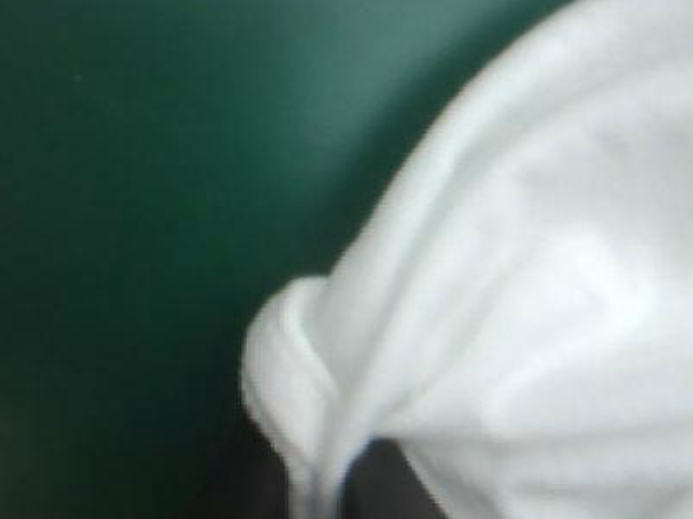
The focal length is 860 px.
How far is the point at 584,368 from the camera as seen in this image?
11.2 cm

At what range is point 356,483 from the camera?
95 mm

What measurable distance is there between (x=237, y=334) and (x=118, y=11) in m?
0.041

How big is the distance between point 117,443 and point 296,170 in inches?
1.65

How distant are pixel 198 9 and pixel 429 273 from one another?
0.041 metres

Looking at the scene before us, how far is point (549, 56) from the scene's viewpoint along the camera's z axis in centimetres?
10.2

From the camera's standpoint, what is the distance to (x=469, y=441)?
0.110m

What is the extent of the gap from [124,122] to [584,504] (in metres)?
0.078

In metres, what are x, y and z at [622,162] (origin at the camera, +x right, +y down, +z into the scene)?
(0.033, -0.012, 0.106)

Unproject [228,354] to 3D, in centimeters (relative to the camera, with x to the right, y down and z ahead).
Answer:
(-1.5, 1.2, 10.8)

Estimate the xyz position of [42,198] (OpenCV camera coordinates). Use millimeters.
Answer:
(-35, -7, 99)

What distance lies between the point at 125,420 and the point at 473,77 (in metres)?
0.061

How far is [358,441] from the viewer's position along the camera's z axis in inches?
4.07

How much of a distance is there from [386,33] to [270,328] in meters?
0.038

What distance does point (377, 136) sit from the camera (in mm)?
103

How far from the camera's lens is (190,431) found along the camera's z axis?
4.33 inches

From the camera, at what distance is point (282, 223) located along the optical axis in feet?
0.341

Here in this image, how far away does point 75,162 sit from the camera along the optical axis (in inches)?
3.85
